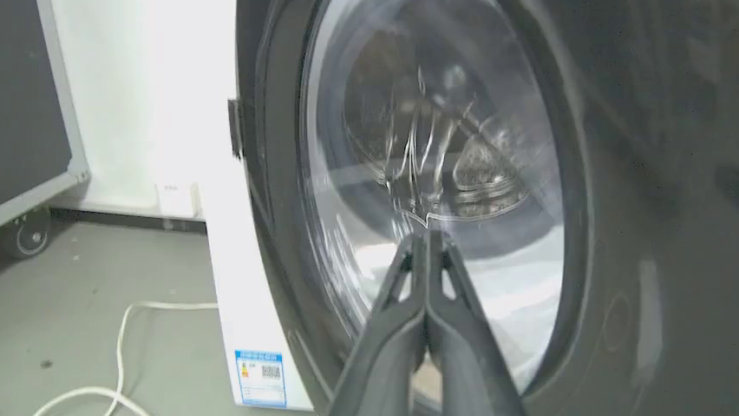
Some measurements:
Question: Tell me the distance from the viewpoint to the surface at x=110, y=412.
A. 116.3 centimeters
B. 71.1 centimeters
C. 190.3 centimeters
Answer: B. 71.1 centimeters

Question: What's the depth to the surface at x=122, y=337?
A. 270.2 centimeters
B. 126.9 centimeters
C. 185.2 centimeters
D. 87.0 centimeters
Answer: D. 87.0 centimeters

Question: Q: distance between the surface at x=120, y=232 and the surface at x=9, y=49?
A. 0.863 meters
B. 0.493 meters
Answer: B. 0.493 meters

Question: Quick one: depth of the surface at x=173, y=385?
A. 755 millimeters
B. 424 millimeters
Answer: A. 755 millimeters

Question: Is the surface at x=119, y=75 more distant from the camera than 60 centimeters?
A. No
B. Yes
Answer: B. Yes

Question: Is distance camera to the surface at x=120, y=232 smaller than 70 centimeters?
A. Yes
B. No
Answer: B. No

